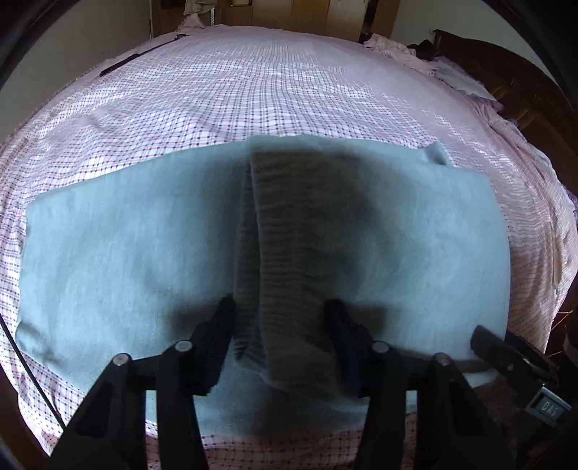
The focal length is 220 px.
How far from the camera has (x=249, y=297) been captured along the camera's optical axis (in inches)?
4.20

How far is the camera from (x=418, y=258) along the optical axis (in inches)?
4.59

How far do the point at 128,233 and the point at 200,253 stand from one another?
51 mm

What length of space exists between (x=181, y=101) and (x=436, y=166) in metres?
0.252

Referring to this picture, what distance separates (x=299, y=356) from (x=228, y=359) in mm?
36

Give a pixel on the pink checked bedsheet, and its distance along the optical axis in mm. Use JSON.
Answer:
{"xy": [271, 90], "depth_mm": 217}

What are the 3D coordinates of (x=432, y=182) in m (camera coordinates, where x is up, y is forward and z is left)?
(0.048, 0.131, -0.113)

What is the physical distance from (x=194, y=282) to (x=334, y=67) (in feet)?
1.521

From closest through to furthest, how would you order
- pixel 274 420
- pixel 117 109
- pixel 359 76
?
pixel 274 420 → pixel 117 109 → pixel 359 76

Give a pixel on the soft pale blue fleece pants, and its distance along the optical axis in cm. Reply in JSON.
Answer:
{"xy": [126, 253], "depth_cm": 11.1}

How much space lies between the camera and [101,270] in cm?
10.6

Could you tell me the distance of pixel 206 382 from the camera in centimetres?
6.8

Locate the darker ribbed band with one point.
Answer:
(289, 260)

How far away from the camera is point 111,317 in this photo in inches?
3.95

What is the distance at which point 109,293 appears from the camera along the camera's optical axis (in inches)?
4.08

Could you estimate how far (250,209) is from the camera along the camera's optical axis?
11.4cm

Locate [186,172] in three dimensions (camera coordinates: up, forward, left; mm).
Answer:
(45, 119, 55)

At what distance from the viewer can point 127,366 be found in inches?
2.37

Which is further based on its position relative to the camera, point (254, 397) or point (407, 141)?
point (407, 141)
